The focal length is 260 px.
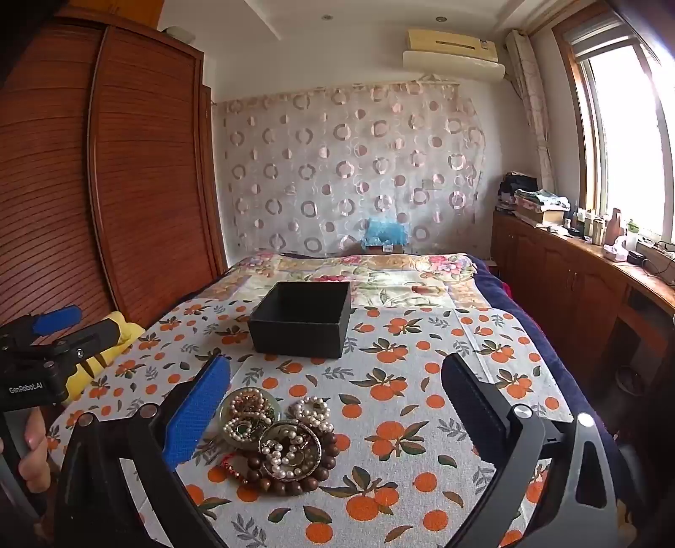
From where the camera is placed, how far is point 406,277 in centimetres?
128.4

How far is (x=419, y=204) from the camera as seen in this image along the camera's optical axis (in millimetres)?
2013

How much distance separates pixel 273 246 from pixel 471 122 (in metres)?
2.10

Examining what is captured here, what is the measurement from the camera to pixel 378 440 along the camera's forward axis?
0.718 ft

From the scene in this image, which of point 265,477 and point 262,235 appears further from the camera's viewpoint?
point 262,235

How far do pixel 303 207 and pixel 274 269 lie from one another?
2.965 ft

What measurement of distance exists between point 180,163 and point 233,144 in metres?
1.16

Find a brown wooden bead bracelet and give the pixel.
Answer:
(310, 483)

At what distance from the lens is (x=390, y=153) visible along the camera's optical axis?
1887 millimetres

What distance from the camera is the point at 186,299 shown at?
3.465 feet

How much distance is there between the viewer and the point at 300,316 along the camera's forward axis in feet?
1.45

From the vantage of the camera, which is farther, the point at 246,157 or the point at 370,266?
the point at 246,157

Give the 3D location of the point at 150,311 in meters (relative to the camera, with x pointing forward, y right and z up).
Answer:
(0.913, -0.800, -0.118)

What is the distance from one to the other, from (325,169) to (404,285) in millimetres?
1308

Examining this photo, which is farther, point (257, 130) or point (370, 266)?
point (257, 130)

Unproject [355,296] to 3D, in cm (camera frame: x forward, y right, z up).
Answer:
(113.1, 8.6, -5.1)

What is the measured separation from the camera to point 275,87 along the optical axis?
176.1 cm

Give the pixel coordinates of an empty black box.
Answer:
[302,318]

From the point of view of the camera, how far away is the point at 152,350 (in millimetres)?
358
